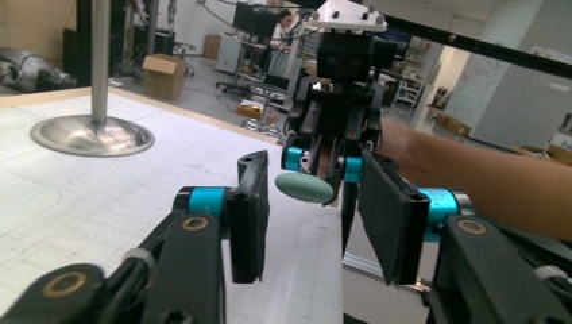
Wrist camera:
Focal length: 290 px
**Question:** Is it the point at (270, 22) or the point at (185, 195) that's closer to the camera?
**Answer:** I'd say the point at (185, 195).

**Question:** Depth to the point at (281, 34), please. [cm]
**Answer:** 351.4 cm from the camera.

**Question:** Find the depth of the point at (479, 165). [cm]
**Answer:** Approximately 30.2 cm.

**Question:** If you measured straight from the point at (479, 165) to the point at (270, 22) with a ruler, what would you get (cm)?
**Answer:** About 345.2 cm.

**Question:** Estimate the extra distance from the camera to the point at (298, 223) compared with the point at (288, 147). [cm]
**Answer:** My estimate is 15.6 cm.

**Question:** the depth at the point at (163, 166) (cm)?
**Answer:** It's about 39.0 cm away.

